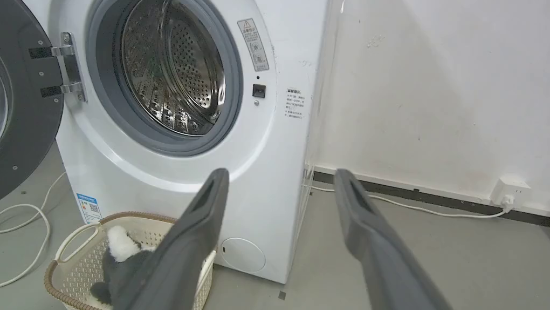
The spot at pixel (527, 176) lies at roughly 880 mm from the camera.
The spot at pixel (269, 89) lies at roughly 453 mm from the camera.
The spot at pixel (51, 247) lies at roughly 711 mm from the camera.
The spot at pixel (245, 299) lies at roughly 626 mm from the camera.
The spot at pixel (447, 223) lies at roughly 919 mm from the camera.
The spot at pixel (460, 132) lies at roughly 881 mm from the camera.
